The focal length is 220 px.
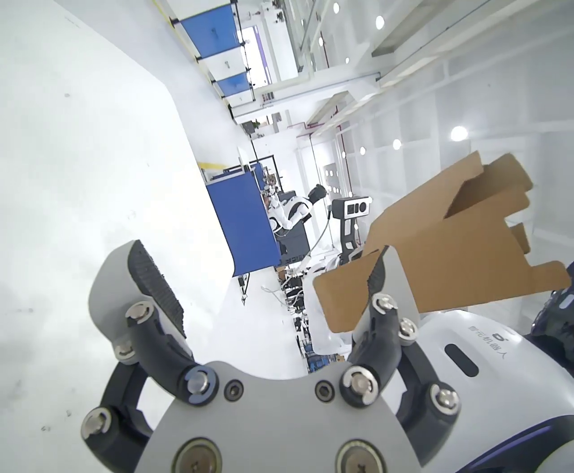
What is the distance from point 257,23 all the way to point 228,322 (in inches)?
276.33

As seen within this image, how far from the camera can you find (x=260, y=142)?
725.8cm

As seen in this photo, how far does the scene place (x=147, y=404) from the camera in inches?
9.50

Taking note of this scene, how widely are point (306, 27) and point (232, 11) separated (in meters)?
3.401

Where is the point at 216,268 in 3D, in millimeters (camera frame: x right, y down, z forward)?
(-173, 74, 588)

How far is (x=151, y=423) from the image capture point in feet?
0.778

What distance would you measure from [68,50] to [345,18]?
24.426 feet

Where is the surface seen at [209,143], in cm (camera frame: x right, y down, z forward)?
(-120.7, -170.2, 365.0)

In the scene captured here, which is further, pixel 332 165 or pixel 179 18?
pixel 332 165

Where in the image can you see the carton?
(449, 256)

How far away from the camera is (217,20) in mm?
3455

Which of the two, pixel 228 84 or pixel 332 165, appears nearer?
pixel 228 84

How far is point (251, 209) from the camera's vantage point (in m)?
1.285

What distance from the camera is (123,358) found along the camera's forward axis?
72mm

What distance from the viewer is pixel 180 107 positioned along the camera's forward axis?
2.776 meters

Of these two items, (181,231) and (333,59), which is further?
(333,59)

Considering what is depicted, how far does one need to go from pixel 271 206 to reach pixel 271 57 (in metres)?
5.717

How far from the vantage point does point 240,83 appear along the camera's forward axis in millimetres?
5323
